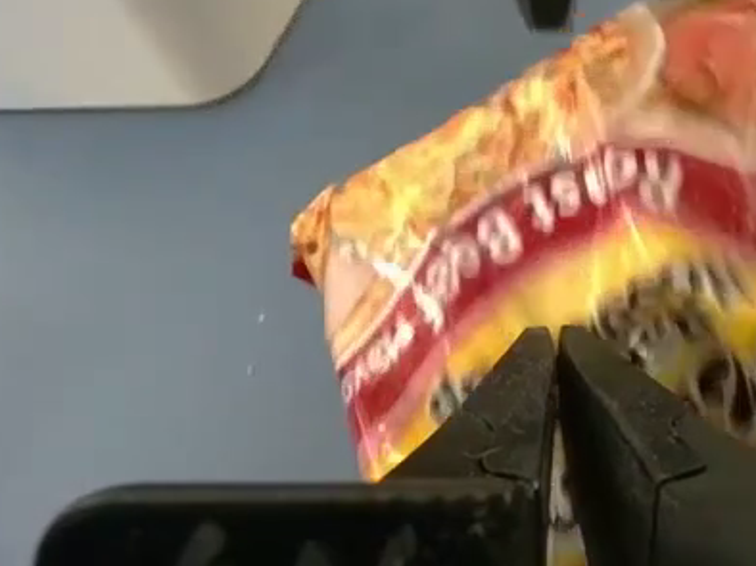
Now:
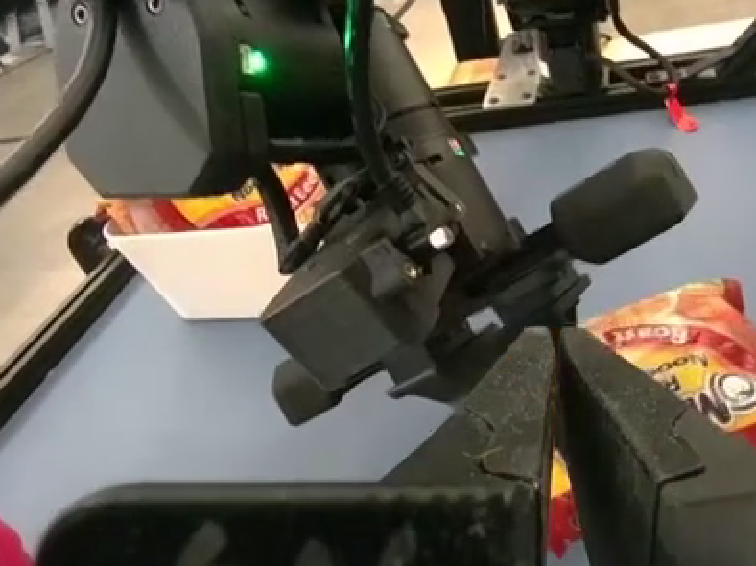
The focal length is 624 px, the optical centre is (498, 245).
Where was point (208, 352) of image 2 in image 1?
out of view
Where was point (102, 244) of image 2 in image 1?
out of view
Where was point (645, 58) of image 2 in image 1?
out of view
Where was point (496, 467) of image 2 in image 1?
on the gripper
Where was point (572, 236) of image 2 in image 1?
moved
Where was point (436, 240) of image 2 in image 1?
out of view
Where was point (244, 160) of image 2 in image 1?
moved
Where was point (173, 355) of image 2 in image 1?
out of view
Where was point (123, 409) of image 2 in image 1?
out of view
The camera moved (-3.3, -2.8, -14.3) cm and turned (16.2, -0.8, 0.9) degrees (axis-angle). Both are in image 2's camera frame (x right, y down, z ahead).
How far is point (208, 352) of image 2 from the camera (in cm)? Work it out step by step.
Same point in image 1: out of view, so can't triangulate
Depth ≈ 41.4 cm
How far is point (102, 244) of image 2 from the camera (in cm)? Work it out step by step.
Same point in image 1: out of view, so can't triangulate
Depth ≈ 53.5 cm
